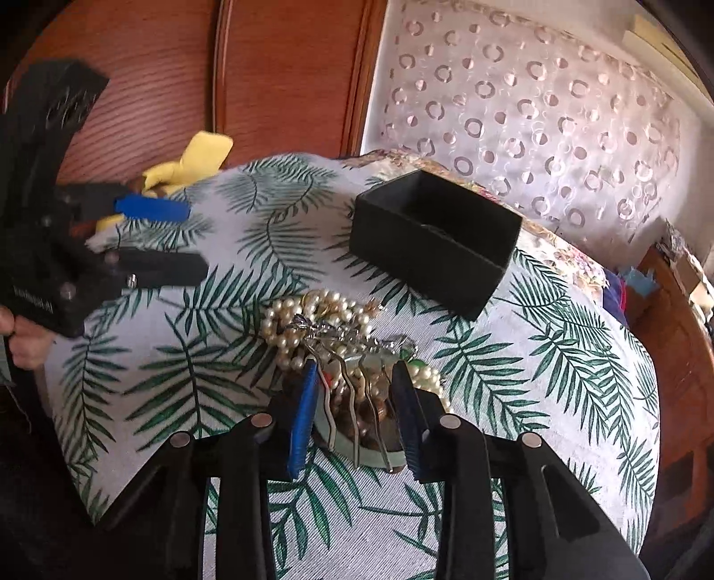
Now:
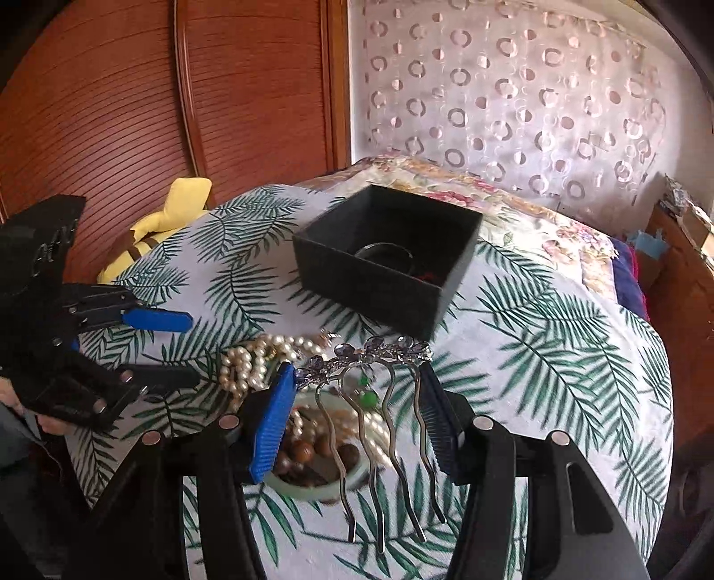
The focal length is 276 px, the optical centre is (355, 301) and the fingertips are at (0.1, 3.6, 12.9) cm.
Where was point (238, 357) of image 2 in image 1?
[286, 310]
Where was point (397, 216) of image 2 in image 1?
[440, 203]
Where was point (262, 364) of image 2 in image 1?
[312, 321]
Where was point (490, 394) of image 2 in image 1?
[525, 375]
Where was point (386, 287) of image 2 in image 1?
[447, 261]
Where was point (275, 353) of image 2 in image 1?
[326, 310]
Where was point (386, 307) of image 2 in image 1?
[442, 281]
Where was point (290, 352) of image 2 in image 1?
[345, 312]
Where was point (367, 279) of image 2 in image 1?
[428, 250]
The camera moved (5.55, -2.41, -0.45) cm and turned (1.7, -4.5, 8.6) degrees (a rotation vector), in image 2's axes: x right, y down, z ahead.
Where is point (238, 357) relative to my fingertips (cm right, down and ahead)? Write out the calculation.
In image 1: (286, 310)
Lens distortion: too large to triangulate
Depth by eye ≈ 18.5 cm
Right of the camera ≈ -8.5 cm
Down from the camera ≈ 4.1 cm
Offset = (right, down, depth) - fingertips = (-8.5, 4.1, 18.5) - (0.1, 3.6, 12.9) = (-8.6, 0.5, 5.6) cm
Between the fingers? no
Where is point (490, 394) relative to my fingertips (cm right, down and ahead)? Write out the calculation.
In image 1: (525, 375)
Lens distortion: too large to triangulate
Depth by eye ≈ 16.7 cm
Right of the camera ≈ 9.4 cm
Down from the camera ≈ 6.5 cm
Offset = (right, down, depth) - fingertips = (9.4, 6.5, 16.7) - (0.1, 3.6, 12.9) = (9.3, 2.9, 3.8) cm
Between the fingers? no
